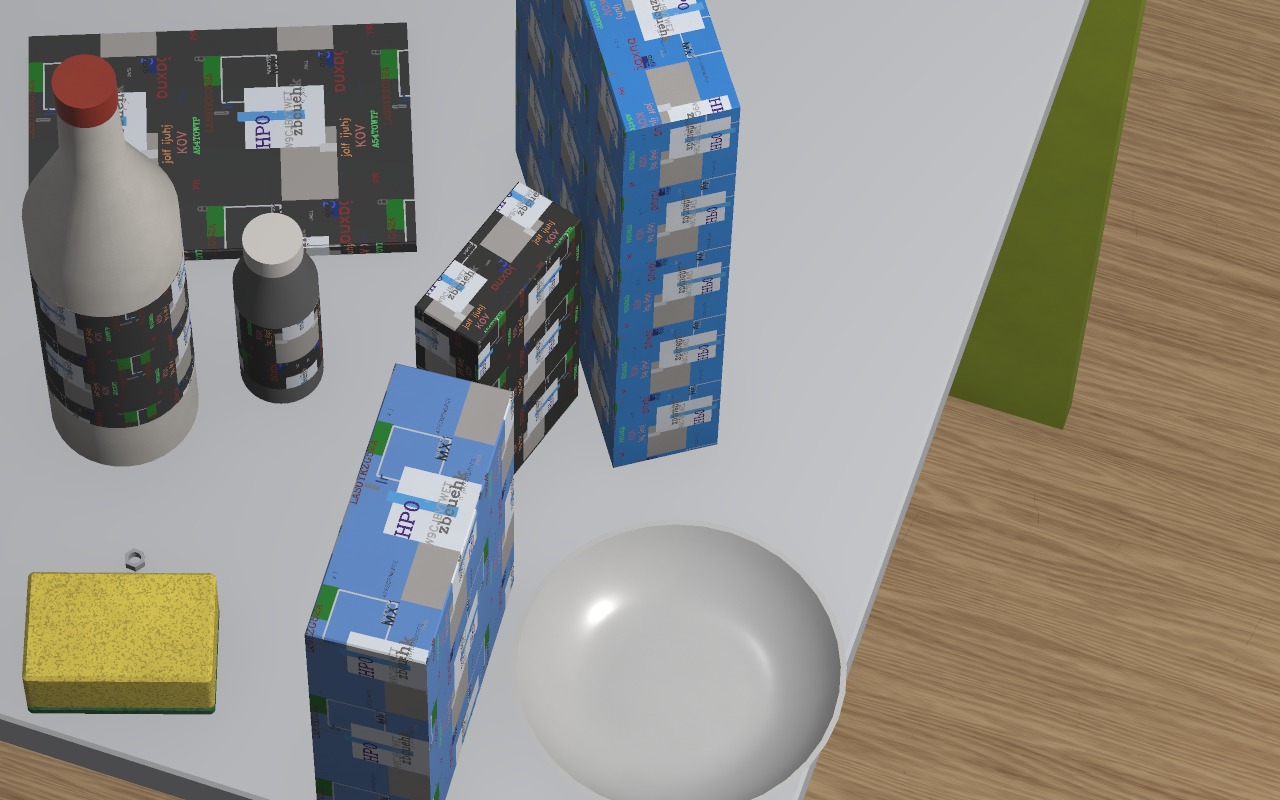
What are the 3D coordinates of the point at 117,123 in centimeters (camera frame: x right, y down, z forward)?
(-24.5, -13.0, 249.0)

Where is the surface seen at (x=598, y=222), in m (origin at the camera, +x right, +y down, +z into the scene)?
(-0.020, -0.086, 2.576)

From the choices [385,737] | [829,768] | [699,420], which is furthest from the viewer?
[829,768]

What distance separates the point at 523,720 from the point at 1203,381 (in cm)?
109.5

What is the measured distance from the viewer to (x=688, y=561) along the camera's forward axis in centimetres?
267.0

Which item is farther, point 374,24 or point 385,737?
point 374,24

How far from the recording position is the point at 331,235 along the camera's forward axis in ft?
9.085

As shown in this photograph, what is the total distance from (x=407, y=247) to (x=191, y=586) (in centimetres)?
24.4

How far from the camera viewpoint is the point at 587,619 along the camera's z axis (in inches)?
104.72

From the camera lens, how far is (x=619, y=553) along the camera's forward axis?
2665 mm

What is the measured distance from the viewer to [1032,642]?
3495 mm

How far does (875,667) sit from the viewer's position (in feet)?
11.428

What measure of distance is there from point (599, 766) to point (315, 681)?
194mm

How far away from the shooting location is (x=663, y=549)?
8.756 ft

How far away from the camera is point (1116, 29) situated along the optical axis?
3161 mm

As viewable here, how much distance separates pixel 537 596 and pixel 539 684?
0.045 meters

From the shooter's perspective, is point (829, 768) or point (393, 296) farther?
point (829, 768)

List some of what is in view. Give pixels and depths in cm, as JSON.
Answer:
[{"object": "sponge", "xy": [121, 643], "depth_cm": 261.5}]
